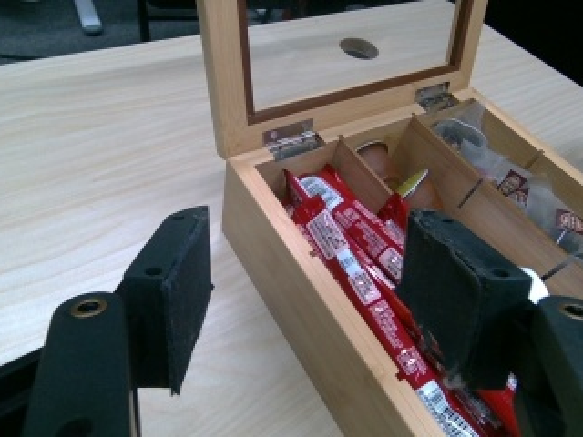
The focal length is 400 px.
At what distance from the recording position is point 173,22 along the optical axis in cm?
159.2

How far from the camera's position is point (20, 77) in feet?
1.165

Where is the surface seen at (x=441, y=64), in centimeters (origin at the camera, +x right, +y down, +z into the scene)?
(11.8, -12.2, 31.6)

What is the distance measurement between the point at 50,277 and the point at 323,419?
0.626ft

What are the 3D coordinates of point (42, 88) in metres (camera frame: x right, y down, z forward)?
(-0.228, -0.120, 0.351)

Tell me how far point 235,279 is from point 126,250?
78 millimetres

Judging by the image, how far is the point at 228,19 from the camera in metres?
0.200

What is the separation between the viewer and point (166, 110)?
0.363 metres

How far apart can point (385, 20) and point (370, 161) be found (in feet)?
0.325

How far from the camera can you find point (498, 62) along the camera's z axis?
535 mm

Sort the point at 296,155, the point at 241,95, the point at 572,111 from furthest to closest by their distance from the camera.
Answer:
the point at 572,111, the point at 296,155, the point at 241,95

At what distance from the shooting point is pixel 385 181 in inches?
11.21

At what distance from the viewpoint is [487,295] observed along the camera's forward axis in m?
0.073

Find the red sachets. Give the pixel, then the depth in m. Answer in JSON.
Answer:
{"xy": [354, 264], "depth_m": 0.205}

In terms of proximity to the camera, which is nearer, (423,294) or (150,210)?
(423,294)

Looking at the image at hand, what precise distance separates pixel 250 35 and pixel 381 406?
20.7 cm

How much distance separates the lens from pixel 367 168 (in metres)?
0.251

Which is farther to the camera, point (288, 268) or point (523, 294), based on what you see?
point (288, 268)
